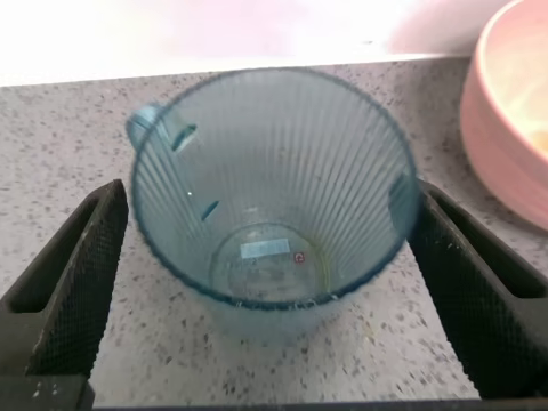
- deeper object, the point at 498,307 vs the cup located at 268,247: The cup located at 268,247.
- deeper object, the point at 101,79 vs the point at 484,107: The point at 101,79.
- deeper object, the point at 155,186 vs the point at 401,280: The point at 401,280.
- deeper object, the point at 273,102 vs the point at 91,94: The point at 91,94.
- estimated 3D distance, the point at 101,79 to the cup located at 268,247: 19.6 centimeters.
- line length the point at 498,307 to the point at 155,186: 9.8 centimeters.
